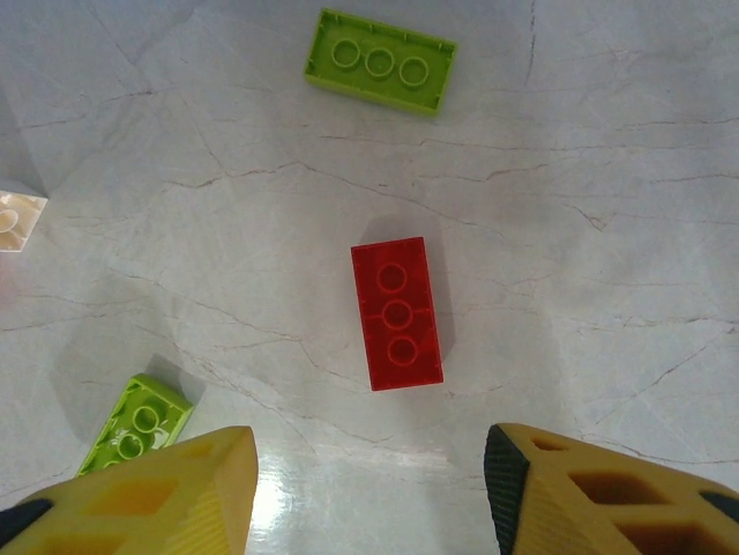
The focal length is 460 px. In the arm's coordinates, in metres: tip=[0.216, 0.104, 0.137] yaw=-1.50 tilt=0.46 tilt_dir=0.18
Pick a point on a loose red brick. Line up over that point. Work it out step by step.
Loose red brick: at (395, 313)
Going straight down, the gripper lands at: (382, 359)
Gap right in the image: about 0.005 m
Gap up in the image: about 0.020 m
Image right, in the arm's axes = (cos(yaw), sin(yaw)) = (cos(-1.50), sin(-1.50)) = (0.071, -0.997)
Image up, in the arm's axes = (-sin(yaw), cos(yaw)) = (0.997, 0.071)
Move = gap right * image right + gap up * image up = 0.005 * (0.071, -0.997) + 0.020 * (0.997, 0.071) = (0.020, -0.004) m
New position = tip + move = (0.216, 0.104) + (0.020, -0.004) = (0.236, 0.100) m
Length of the move = sqrt(0.020^2 + (-0.004)^2) = 0.02040 m
Lined up already (within 0.02 m)? 0.02040 >= 0.02, so no
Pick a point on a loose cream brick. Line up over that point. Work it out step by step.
Loose cream brick: at (17, 221)
Going straight down, the gripper lands at: (382, 359)
Gap right in the image: about -0.180 m
Gap up in the image: about 0.065 m
Image right, in the arm's axes = (cos(yaw), sin(yaw)) = (cos(-1.50), sin(-1.50)) = (0.071, -0.997)
Image up, in the arm's axes = (-sin(yaw), cos(yaw)) = (0.997, 0.071)
Move = gap right * image right + gap up * image up = -0.180 * (0.071, -0.997) + 0.065 * (0.997, 0.071) = (0.052, 0.184) m
New position = tip + move = (0.216, 0.104) + (0.052, 0.184) = (0.268, 0.288) m
Length of the move = sqrt(0.052^2 + 0.184^2) = 0.191 m
Lined up already (within 0.02 m)? 0.191 >= 0.02, so no
